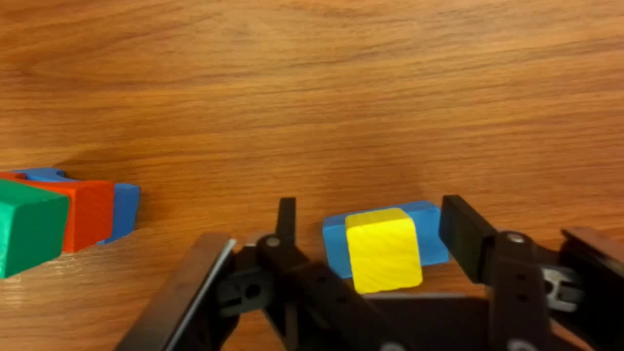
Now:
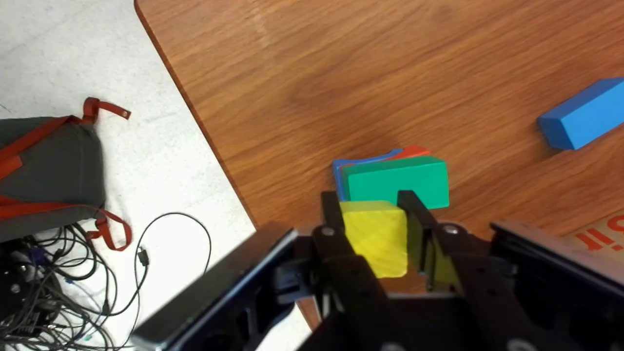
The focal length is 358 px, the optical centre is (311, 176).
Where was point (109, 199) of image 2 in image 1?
hidden
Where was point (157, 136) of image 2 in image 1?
hidden
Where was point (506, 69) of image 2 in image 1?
[303, 137]
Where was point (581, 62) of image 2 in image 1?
[406, 166]
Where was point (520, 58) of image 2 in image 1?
[325, 130]
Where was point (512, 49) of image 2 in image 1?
[317, 113]
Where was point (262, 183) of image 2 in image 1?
out of view
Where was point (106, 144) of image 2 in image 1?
hidden
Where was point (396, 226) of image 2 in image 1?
moved
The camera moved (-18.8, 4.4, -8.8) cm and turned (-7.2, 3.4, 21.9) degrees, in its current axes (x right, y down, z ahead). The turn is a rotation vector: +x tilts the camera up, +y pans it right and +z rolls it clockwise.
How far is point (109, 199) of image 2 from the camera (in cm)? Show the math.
Same point in image 1: hidden, so can't triangulate
Estimated depth ≈ 105.1 cm
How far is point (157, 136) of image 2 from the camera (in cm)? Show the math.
Same point in image 1: hidden, so can't triangulate
Estimated depth ≈ 101.6 cm
